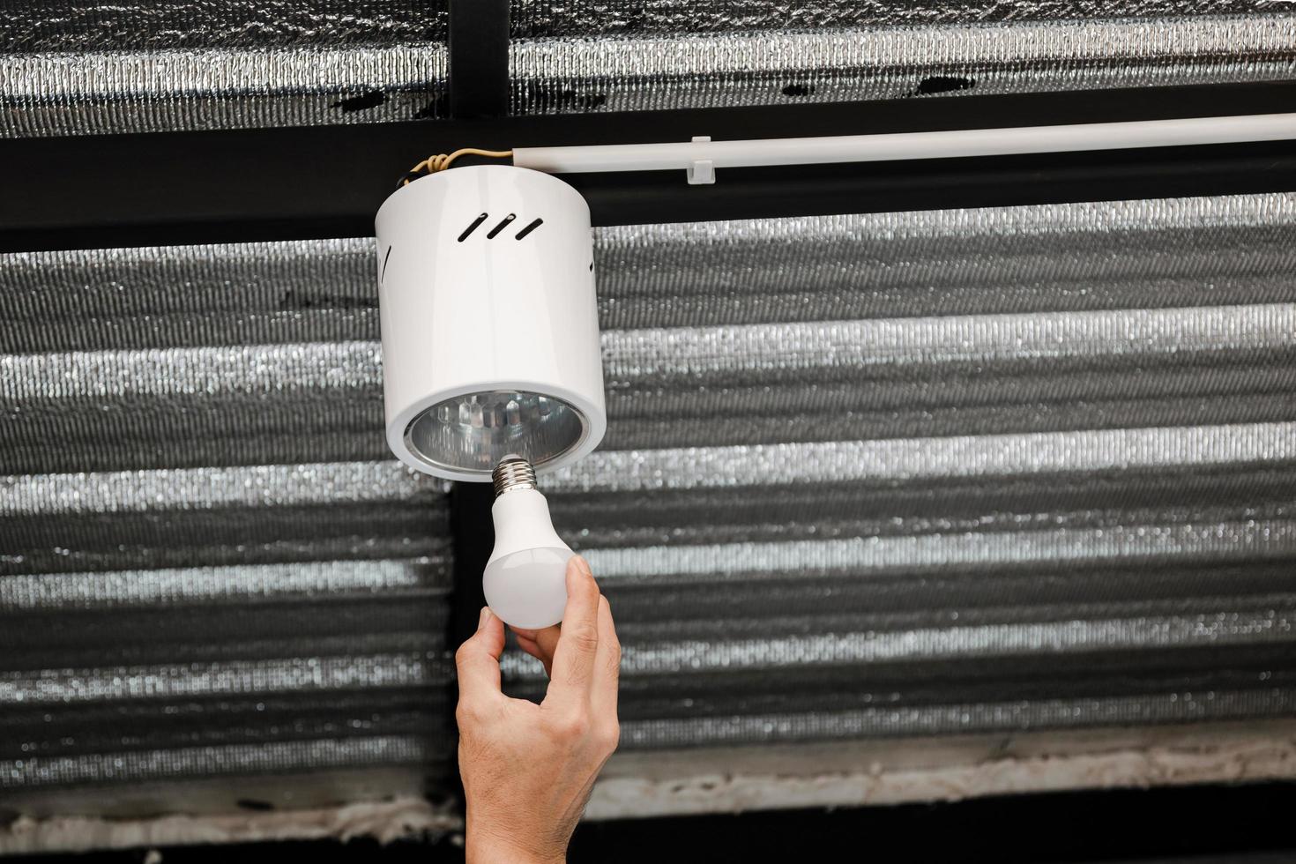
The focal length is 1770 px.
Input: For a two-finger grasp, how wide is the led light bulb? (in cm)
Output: approx. 5 cm
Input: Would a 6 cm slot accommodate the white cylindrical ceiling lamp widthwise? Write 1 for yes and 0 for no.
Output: 0
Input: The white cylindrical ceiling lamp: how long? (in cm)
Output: approx. 20 cm
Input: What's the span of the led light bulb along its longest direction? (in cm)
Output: approx. 11 cm
